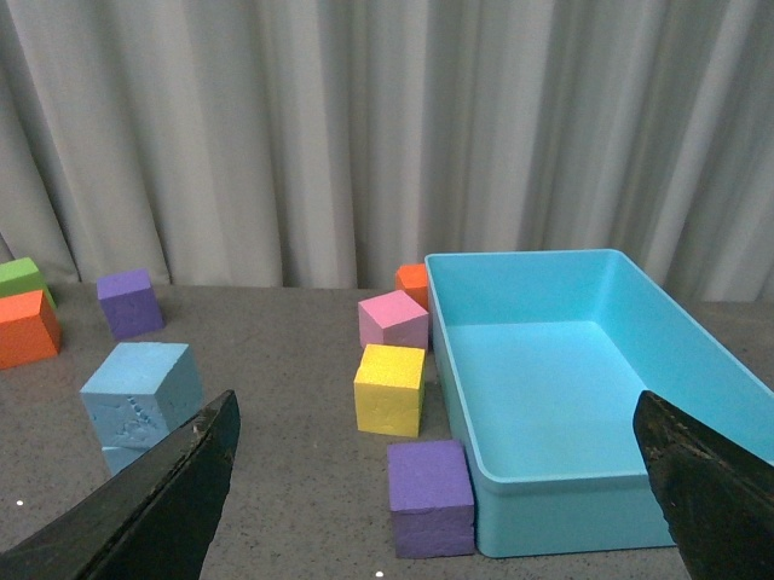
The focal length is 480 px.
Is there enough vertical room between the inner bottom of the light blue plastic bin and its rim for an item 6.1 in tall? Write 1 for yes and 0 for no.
0
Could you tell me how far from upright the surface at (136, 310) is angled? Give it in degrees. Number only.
2
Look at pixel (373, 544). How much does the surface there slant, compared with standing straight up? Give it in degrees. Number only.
90
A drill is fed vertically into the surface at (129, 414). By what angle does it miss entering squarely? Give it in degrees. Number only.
89
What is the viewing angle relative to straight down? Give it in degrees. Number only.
61
